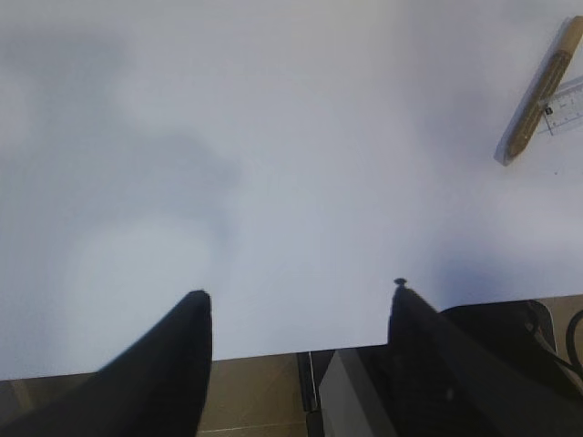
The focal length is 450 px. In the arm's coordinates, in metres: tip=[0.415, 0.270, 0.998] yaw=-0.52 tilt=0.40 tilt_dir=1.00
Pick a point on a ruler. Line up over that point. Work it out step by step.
Ruler: at (561, 108)
Spot straight below the gripper: (289, 254)
Gap right in the image ≈ 0.216 m
Gap up in the image ≈ 0.117 m
Image right, in the arm's axes = (cos(yaw), sin(yaw)) = (cos(-0.52), sin(-0.52)) = (0.868, -0.497)
Image up, in the arm's axes = (-sin(yaw), cos(yaw)) = (0.497, 0.868)
Move = gap right * image right + gap up * image up = 0.216 * (0.868, -0.497) + 0.117 * (0.497, 0.868) = (0.246, -0.006) m
New position = tip + move = (0.415, 0.270) + (0.246, -0.006) = (0.661, 0.264) m
Length of the move = sqrt(0.246^2 + (-0.006)^2) = 0.246 m
Lined up already (within 0.02 m)? 0.246 >= 0.02, so no
